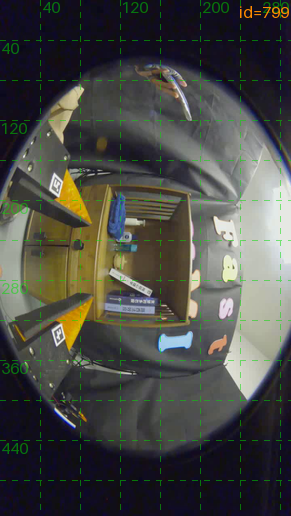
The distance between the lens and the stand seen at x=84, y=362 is 88.8 centimeters.
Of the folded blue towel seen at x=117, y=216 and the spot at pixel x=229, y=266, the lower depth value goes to the folded blue towel seen at x=117, y=216.
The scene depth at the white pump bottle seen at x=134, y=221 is 74.1 centimeters.
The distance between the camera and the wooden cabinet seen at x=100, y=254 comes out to 47.0 centimeters.
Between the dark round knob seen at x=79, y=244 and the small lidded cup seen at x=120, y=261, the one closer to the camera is the dark round knob.
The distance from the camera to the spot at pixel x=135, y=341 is 81.5 centimeters.
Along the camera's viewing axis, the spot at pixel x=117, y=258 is 69.5 centimeters out.
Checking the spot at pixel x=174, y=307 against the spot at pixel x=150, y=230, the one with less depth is the spot at pixel x=174, y=307.
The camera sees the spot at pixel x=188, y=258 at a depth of 49.0 centimeters.
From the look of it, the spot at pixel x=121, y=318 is 54.0 centimeters from the camera.
